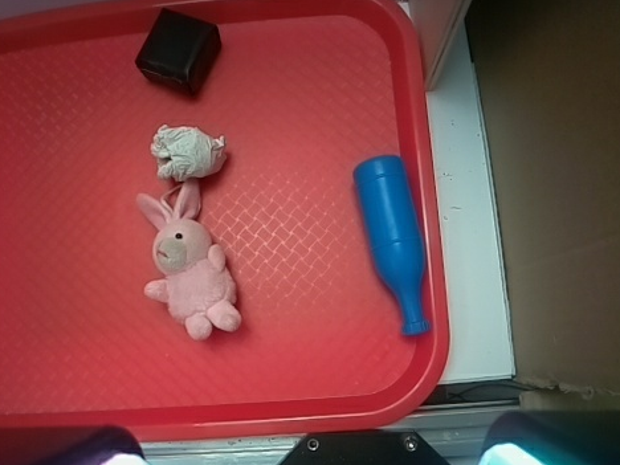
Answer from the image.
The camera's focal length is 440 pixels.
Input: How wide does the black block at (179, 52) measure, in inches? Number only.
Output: 1.8
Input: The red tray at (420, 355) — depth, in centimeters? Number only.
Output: 27.0
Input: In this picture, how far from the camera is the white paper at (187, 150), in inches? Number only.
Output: 10.2
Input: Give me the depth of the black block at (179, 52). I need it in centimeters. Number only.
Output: 28.0
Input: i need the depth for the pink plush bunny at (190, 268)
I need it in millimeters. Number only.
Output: 254
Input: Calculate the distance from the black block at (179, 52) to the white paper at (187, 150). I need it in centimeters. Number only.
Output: 7.7
